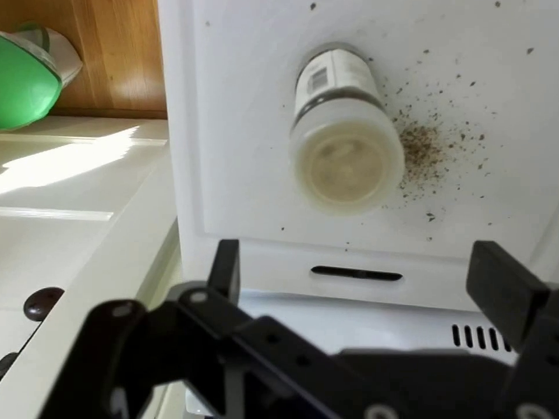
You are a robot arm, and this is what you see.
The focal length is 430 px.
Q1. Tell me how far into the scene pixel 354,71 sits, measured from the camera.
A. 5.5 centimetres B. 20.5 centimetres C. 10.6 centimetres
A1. B

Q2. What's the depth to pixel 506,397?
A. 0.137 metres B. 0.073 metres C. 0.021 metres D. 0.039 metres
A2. B

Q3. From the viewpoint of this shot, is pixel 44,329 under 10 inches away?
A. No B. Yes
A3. A

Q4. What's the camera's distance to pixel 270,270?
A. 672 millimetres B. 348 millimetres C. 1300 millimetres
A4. B

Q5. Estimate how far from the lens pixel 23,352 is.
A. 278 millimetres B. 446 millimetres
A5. B

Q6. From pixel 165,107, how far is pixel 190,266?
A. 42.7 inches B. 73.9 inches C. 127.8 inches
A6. A

